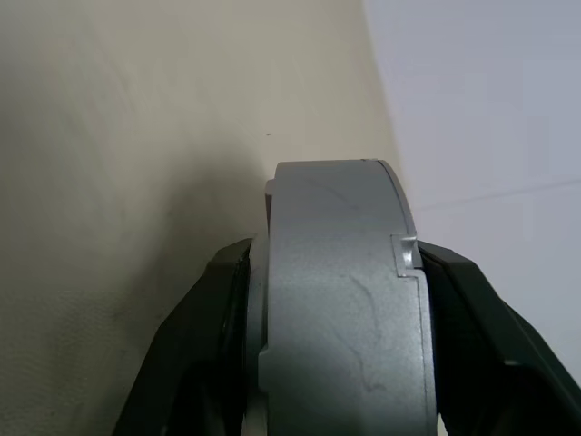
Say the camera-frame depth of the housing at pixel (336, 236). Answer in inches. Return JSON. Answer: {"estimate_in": 2.7}
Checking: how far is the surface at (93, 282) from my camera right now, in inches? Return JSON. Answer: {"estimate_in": 3.1}
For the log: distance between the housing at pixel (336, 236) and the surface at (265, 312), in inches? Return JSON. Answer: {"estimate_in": 0.8}
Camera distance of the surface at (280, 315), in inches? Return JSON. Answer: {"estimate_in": 2.5}
